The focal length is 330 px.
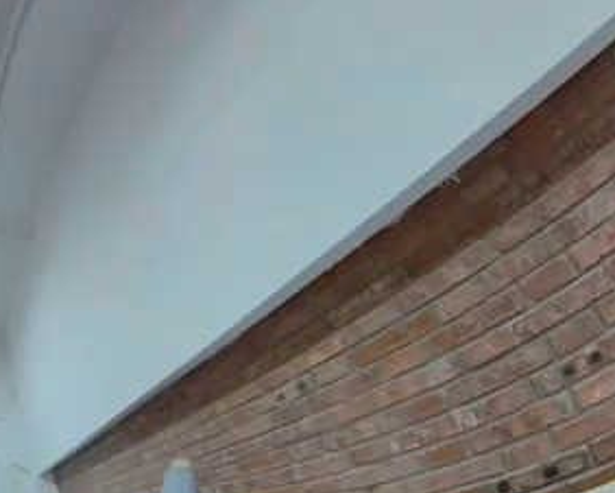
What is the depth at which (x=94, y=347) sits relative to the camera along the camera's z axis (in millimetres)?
1288

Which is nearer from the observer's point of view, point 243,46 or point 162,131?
point 243,46

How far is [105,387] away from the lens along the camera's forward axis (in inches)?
47.43

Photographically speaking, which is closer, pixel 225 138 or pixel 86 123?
pixel 225 138

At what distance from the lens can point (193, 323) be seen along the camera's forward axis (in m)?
0.964

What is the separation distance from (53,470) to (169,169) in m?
2.811

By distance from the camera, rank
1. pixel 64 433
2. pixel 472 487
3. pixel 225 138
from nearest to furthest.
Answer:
pixel 472 487 < pixel 225 138 < pixel 64 433

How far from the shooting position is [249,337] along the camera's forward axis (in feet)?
3.297

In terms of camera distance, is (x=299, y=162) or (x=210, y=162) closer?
(x=299, y=162)

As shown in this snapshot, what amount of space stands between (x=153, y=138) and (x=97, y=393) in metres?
1.200

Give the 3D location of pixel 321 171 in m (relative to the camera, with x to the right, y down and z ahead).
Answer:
(0.035, -0.173, 0.815)

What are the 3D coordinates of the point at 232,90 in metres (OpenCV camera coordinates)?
(-0.198, -0.478, 0.998)

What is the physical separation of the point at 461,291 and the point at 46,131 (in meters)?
2.163

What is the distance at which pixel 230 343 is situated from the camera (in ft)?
3.408

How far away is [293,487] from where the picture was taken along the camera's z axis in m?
0.833

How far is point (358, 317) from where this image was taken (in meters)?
0.850

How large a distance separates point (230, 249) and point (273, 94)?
43.7 centimetres

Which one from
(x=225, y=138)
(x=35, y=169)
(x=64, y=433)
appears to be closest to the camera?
(x=225, y=138)

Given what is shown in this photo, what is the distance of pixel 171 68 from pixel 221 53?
0.884 feet

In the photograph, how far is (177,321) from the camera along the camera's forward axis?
1002 mm

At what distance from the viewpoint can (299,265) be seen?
2.654 feet

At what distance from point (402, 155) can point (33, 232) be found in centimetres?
251.5

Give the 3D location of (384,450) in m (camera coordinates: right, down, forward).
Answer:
(0.221, 0.476, 0.746)
